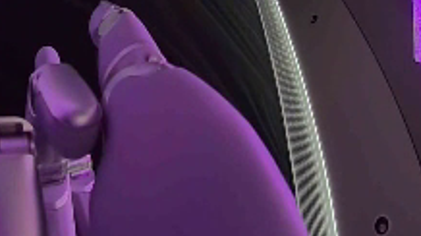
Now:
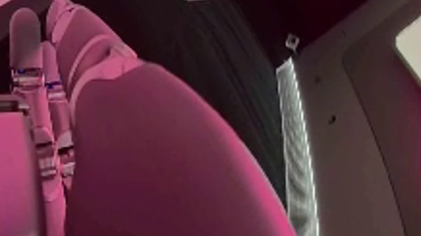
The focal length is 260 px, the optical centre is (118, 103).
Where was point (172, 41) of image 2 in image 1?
out of view
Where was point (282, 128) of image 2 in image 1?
[266, 39]
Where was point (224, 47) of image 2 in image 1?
out of view
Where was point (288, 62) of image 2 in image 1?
out of view
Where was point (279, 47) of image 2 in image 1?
out of view
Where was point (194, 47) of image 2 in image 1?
out of view
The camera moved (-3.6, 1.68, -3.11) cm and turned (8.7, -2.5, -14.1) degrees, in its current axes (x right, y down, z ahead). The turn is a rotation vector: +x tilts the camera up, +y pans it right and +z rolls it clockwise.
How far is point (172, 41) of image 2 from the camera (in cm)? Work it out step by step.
In image 1: out of view, so can't triangulate
Estimated depth: about 122.8 cm
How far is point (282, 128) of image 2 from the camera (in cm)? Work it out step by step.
In image 1: (266, 39)
Lens distortion: too large to triangulate
Estimated depth: about 252.0 cm
